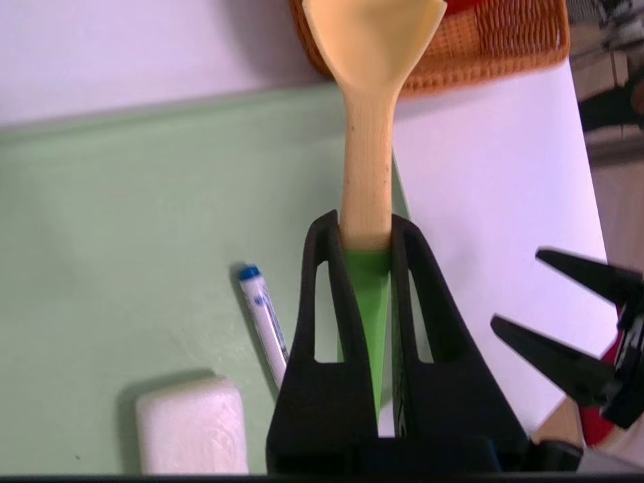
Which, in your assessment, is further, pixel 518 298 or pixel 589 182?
pixel 589 182

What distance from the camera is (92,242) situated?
257 mm

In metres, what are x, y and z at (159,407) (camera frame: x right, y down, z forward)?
(-0.094, 0.096, 0.252)

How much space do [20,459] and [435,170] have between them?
39.3 centimetres

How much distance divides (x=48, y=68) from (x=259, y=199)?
5.93 inches

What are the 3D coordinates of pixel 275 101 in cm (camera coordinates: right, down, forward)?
(-3.6, -10.8, 33.4)

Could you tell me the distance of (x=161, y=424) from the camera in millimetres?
250

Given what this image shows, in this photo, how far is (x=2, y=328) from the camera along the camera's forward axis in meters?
0.231

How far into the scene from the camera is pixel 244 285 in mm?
299

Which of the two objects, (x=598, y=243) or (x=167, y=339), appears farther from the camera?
(x=598, y=243)

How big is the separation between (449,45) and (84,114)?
1.147 feet

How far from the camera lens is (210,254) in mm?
298

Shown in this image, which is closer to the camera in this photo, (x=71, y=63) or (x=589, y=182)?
(x=71, y=63)

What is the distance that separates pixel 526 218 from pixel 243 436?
0.423 m

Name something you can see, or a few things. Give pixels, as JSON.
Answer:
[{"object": "fork", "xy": [367, 121]}]

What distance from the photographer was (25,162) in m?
0.241

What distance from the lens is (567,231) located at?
0.590m

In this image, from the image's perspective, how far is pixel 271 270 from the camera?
32.3cm
